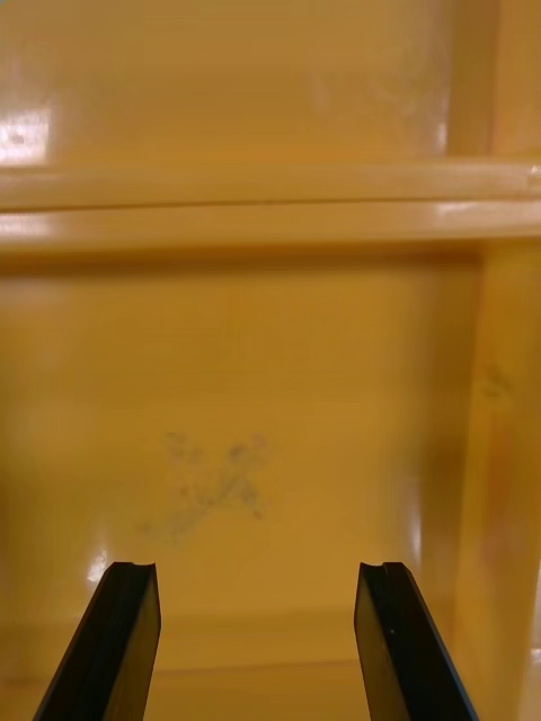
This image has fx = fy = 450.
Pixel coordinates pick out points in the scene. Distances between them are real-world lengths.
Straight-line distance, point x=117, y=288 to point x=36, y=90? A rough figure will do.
Roughly 10 cm.

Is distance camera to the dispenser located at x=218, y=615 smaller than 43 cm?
This photo doesn't show any dispenser.

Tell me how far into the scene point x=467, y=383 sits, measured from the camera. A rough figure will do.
26 cm, roughly.

